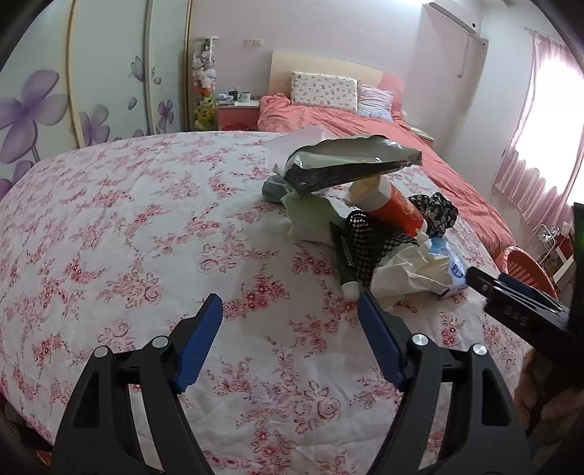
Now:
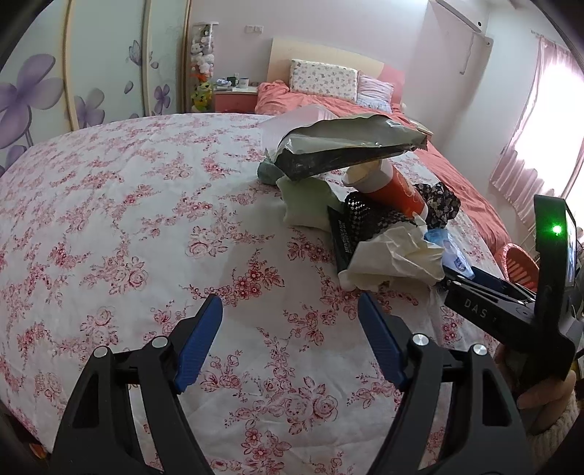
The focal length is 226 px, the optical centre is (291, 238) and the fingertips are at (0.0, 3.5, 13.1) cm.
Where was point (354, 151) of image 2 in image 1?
[356, 166]
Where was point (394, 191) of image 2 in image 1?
[393, 210]
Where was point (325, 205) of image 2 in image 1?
[327, 221]
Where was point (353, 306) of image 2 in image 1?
[354, 315]
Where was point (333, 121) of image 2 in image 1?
[335, 141]
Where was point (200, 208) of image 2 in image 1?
[209, 227]
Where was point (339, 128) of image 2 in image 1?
[341, 147]
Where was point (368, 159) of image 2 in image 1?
[368, 175]
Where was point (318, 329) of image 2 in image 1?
[321, 337]
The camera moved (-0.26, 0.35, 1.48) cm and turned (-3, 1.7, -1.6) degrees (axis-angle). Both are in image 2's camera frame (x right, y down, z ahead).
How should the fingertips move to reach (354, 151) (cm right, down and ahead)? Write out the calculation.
In image 1: (356, 166)
Lens distortion: small
Without the rotation = (356, 166) rotated by (3, -1.7, 1.6) degrees = (352, 155)
Disparity in y = 155 - 151 = 4 px, too small to triangulate
Estimated depth ≈ 14.6 cm
Right of the camera ≈ 4.5 cm
Down from the camera ≈ -6.1 cm
From the fingertips = (right, down, depth) - fingertips = (4.5, -6.1, 14.6) - (0.0, 3.5, 13.1) = (4.5, -9.6, 1.5) cm
Between the fingers? no
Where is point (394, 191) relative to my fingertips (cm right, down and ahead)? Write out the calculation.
In image 1: (393, 210)
Lens distortion: too large to triangulate
Estimated depth ≈ 17.6 cm
Right of the camera ≈ 8.8 cm
Down from the camera ≈ -4.0 cm
From the fingertips = (right, down, depth) - fingertips = (8.8, -4.0, 17.6) - (0.0, 3.5, 13.1) = (8.8, -7.5, 4.5) cm
Between the fingers? no
